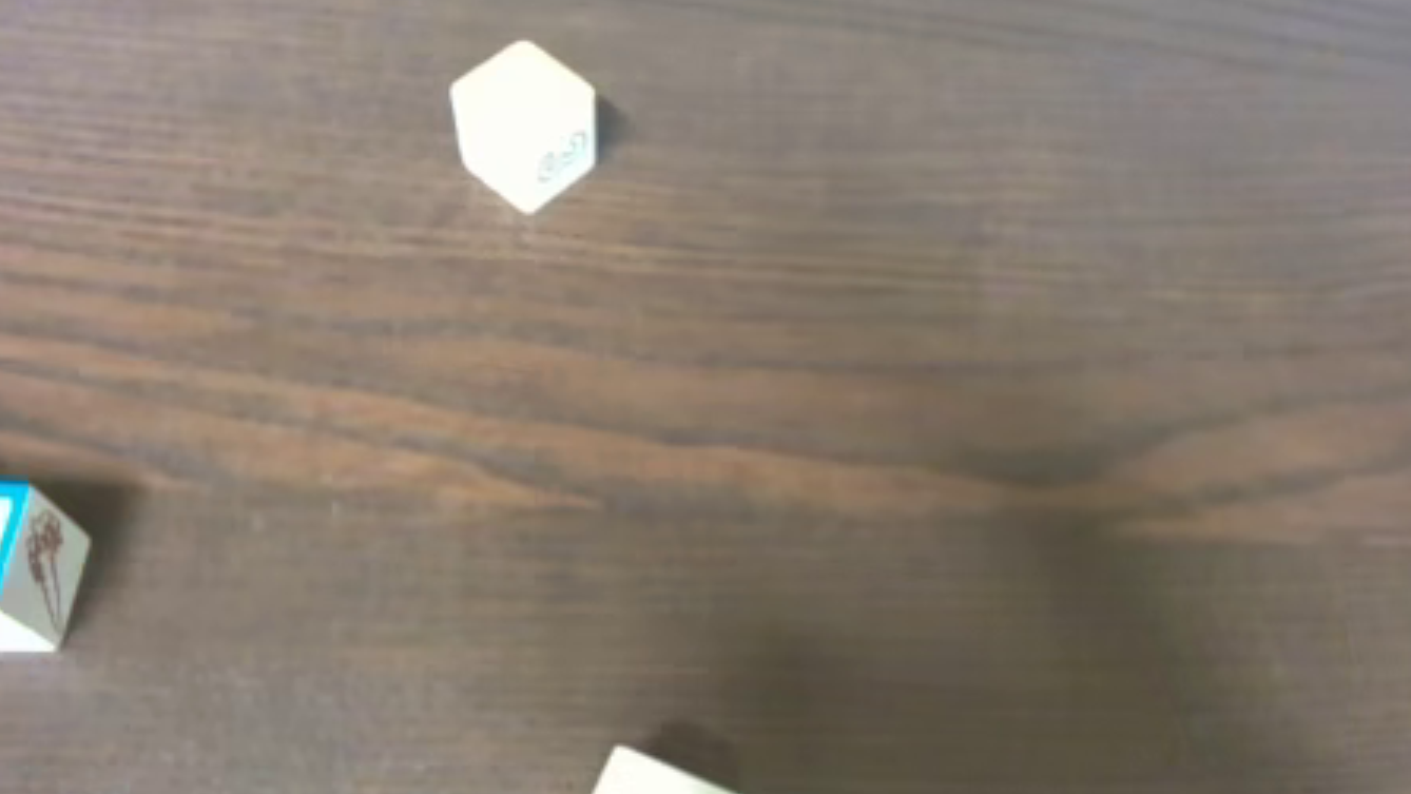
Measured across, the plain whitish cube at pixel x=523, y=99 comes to 43 mm.
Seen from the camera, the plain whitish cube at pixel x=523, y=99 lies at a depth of 289 mm.
